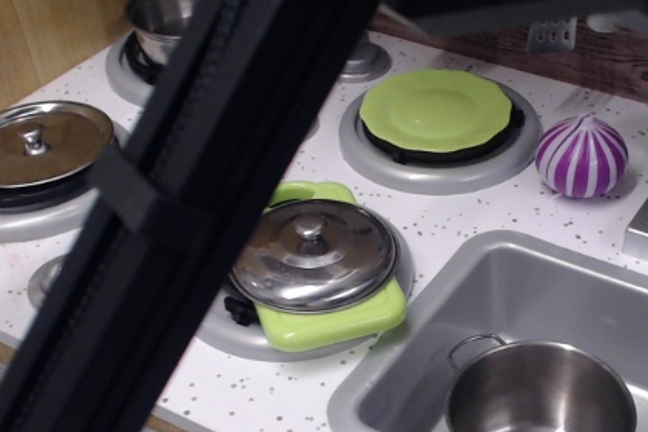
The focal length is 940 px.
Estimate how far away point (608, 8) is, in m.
0.143
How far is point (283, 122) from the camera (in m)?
0.166
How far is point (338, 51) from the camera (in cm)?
16.6
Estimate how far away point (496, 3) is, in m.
0.153
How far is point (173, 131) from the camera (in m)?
0.163
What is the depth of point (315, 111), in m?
0.170
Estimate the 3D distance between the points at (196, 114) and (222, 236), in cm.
2.3
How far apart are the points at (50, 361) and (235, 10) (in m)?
0.072
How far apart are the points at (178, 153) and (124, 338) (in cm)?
3.5
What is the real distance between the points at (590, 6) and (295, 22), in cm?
4.9
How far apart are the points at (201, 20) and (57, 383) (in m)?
0.070
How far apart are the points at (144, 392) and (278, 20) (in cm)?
7.4
